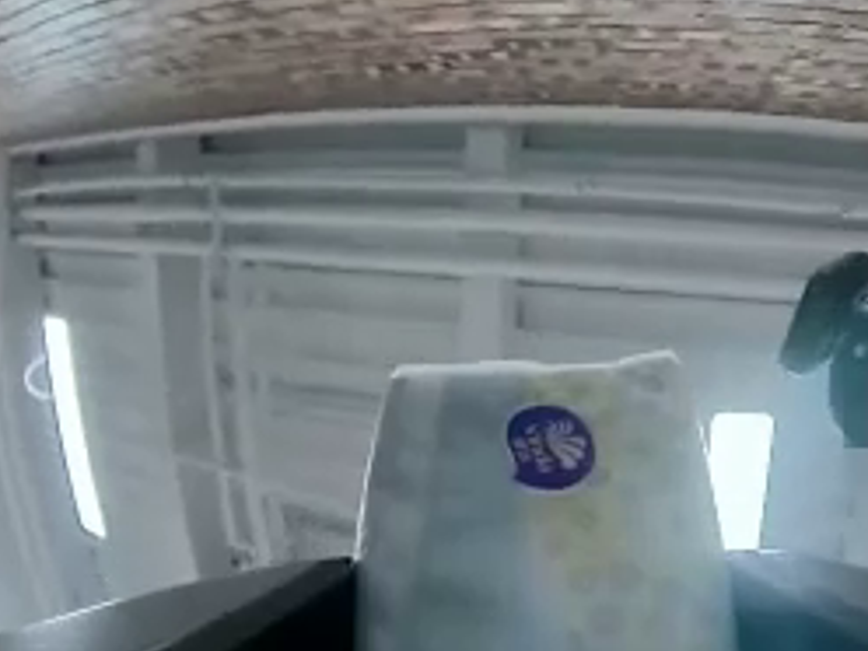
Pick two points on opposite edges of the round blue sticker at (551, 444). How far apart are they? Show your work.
True span ~ 1.6 cm
Edge pixels: (540, 403), (563, 488)
Span in the image = sqrt((563 - 540)**2 + (488 - 403)**2) = 88 px
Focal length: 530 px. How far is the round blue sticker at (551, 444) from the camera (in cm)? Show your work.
Depth = focal length * true span / span in the image = 530 * 1.6 / 88 = 9.6 cm
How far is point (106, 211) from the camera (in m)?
2.148
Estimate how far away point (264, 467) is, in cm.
256.6
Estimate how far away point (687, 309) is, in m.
2.069
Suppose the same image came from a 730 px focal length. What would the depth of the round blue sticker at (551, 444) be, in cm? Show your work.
Depth = focal length * true span / span in the image = 730 * 1.6 / 88 = 13.3 cm
